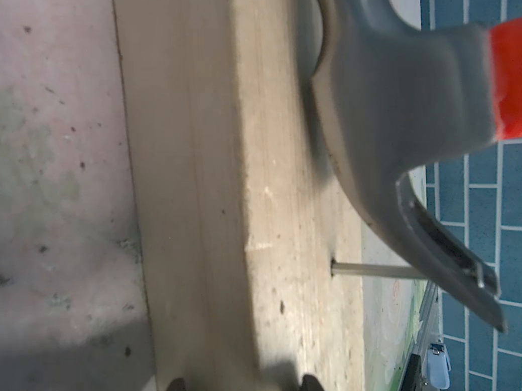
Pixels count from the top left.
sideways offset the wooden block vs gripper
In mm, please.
Right: 1 mm.

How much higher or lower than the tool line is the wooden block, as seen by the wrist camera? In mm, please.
Up: 50 mm.

